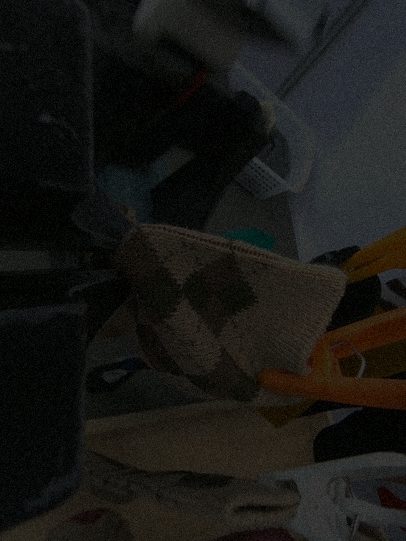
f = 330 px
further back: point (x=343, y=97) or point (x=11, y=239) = point (x=343, y=97)
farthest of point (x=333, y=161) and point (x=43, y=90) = point (x=333, y=161)
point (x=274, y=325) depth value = 0.10 meters
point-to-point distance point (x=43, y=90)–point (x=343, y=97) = 0.93 meters
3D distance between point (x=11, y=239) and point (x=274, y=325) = 0.07 meters
